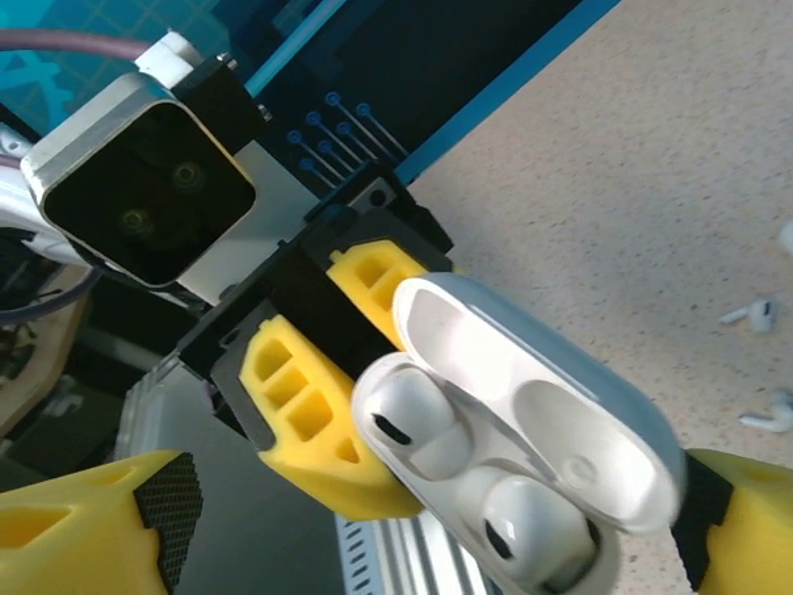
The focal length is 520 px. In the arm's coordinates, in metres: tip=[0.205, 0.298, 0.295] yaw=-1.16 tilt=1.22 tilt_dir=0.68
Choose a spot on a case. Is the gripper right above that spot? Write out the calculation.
Case: pixel (611, 544)
Going straight down, the gripper lands at: (432, 477)
Gap right in the picture ≈ 0.026 m
Gap up in the picture ≈ -0.012 m
Picture right, in the arm's axes = (cos(yaw), sin(yaw)) = (cos(-1.16), sin(-1.16)) = (0.399, -0.917)
Picture up, in the arm's axes = (-sin(yaw), cos(yaw)) = (0.917, 0.399)
Move = gap right × picture right + gap up × picture up = 0.026 × (0.399, -0.917) + (-0.012) × (0.917, 0.399) = (-0.001, -0.029) m
Goal = tip + move = (0.205, 0.298) + (-0.001, -0.029) = (0.204, 0.269) m
Distance to move = √((-0.001)² + (-0.029)²) = 0.029 m
Lined up (within 0.02 m)? 0.029 ≥ 0.02, so no
